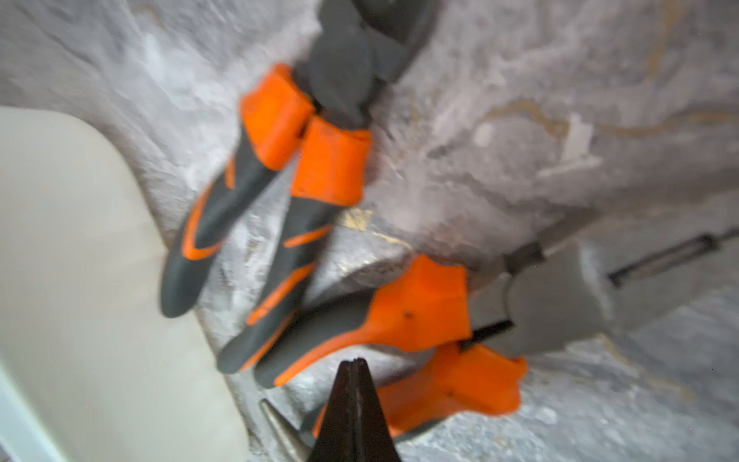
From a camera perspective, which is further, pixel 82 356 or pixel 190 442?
pixel 190 442

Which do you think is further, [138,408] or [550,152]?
[138,408]

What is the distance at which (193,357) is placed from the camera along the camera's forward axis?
0.448ft

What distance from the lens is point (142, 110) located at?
0.369 feet

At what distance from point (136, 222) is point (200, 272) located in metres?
0.042

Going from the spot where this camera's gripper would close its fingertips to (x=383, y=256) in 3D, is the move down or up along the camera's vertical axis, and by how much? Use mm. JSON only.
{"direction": "up", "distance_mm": 42}

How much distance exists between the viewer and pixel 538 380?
8.1 centimetres

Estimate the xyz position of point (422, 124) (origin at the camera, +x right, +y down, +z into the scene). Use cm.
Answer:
(1.8, -2.6, 7.1)

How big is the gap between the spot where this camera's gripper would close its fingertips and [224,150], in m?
0.095

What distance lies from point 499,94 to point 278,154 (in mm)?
59

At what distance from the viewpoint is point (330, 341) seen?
8.6 cm

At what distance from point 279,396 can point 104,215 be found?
0.117 meters

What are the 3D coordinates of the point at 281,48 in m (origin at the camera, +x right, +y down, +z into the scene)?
(-0.023, -0.051, 0.079)

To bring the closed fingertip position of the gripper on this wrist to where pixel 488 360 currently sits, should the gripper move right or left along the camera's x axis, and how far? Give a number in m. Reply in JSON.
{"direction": "right", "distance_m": 0.034}

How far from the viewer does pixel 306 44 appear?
0.249 ft

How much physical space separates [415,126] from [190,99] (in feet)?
0.287

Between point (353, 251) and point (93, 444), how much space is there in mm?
114

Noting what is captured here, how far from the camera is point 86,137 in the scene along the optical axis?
0.114 m

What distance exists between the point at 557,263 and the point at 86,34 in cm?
18.8

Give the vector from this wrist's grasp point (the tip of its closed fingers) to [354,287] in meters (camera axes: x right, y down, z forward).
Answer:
(-0.001, -0.030, 0.003)

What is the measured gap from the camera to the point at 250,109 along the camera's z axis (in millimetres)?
70

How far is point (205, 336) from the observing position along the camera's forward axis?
0.493 feet

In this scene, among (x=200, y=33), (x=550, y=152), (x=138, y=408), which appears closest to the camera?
(x=550, y=152)

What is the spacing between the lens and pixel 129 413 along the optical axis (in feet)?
0.346

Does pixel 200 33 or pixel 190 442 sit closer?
pixel 200 33

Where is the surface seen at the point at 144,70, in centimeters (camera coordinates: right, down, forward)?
(-8.5, -5.9, 10.4)

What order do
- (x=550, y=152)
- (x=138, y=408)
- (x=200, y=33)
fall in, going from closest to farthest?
(x=550, y=152)
(x=200, y=33)
(x=138, y=408)
